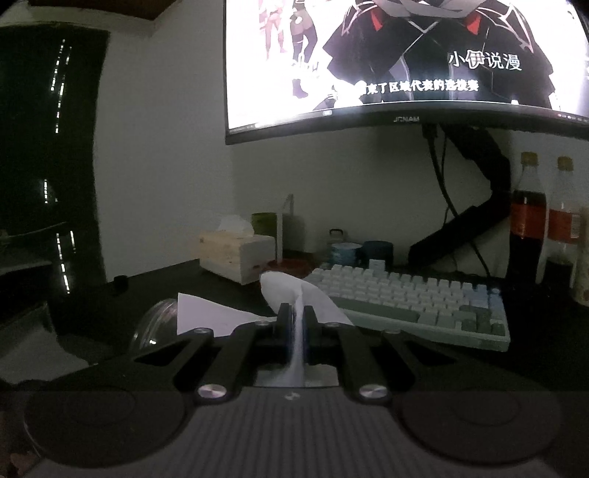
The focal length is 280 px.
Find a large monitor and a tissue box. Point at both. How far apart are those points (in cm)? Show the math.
Large monitor: at (405, 63), depth ≈ 26.7 cm
Tissue box: at (236, 257), depth ≈ 47.3 cm
Offset across the image ≈ 34.6 cm
Depth offset = 47.3 - 26.7 = 20.6 cm
Total distance = √(offset across the image² + depth offset²) = √(34.6² + 20.6²) = 40.3 cm
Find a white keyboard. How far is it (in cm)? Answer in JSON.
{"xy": [409, 302], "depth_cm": 33.1}
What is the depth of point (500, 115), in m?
0.22
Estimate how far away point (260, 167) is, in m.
0.76
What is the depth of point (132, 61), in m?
0.98
